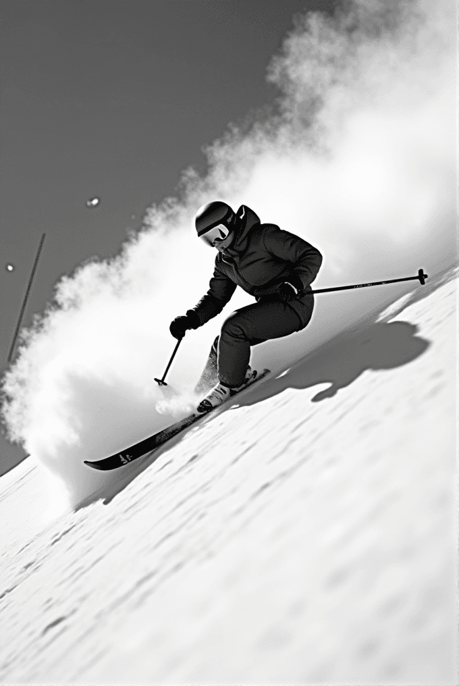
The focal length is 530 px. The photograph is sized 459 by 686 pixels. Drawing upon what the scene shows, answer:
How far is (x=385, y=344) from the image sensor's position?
3584mm

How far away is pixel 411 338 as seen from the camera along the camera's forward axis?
10.8 feet

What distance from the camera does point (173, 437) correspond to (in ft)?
16.1

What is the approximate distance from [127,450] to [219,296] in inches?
70.9

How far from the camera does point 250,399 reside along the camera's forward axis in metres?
4.52

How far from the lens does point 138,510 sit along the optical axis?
11.3 feet

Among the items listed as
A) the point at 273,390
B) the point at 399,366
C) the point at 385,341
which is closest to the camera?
the point at 399,366

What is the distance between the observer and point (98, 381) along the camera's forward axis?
19.7 ft

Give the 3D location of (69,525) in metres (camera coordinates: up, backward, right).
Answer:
(-1.46, -4.26, -1.28)

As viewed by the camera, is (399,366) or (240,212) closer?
(399,366)

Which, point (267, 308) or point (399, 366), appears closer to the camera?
point (399, 366)

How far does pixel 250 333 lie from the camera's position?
180 inches

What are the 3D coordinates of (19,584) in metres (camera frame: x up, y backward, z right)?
(-1.64, -3.61, -1.43)

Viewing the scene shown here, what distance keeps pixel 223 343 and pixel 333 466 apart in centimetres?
250

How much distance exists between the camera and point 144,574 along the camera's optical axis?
2436 millimetres

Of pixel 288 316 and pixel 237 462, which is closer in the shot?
pixel 237 462

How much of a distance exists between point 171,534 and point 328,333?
406 cm

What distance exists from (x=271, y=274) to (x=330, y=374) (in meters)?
1.34

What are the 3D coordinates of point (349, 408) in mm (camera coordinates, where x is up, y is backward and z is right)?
(-347, -2830, 642)

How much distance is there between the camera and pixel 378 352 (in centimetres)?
348

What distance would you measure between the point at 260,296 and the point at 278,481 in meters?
2.63

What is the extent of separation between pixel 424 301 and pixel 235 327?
1.54m

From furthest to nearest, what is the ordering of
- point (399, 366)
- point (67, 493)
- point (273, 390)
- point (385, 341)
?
point (67, 493), point (273, 390), point (385, 341), point (399, 366)
